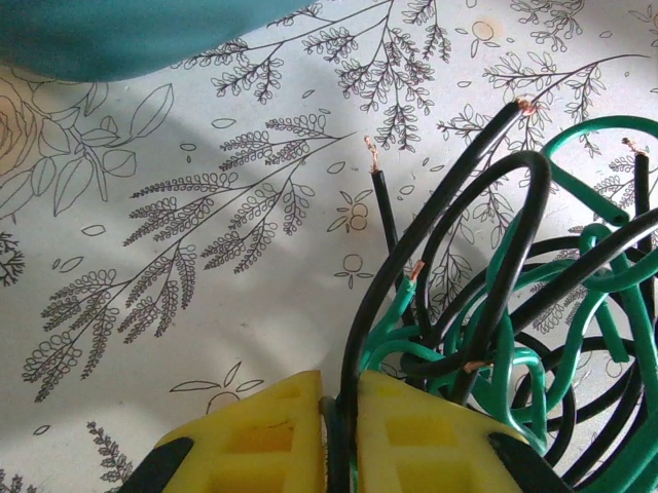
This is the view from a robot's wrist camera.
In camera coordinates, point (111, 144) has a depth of 4.4 in.
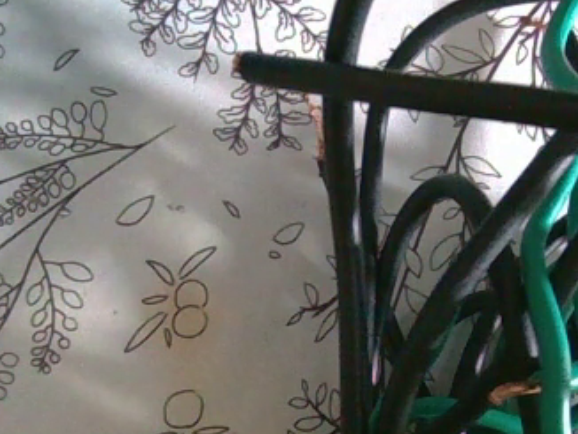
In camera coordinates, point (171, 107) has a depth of 4.4 in.
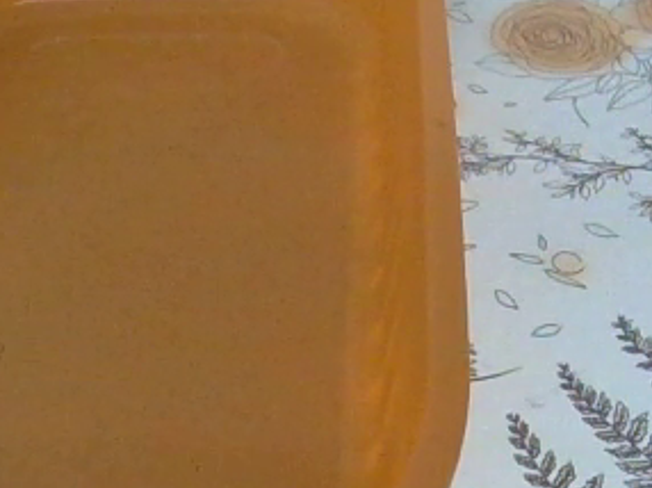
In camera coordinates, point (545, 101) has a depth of 10.2 in.
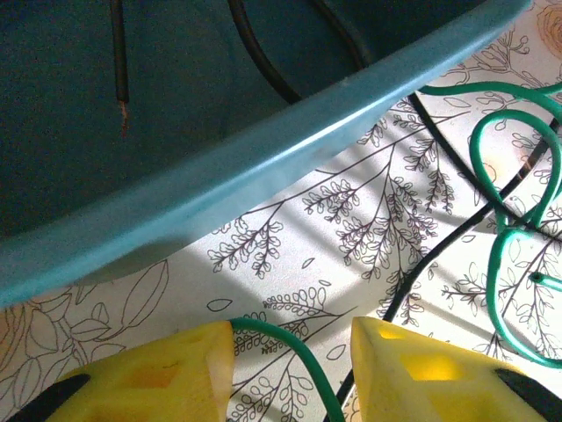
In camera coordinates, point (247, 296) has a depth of 3.9 in.
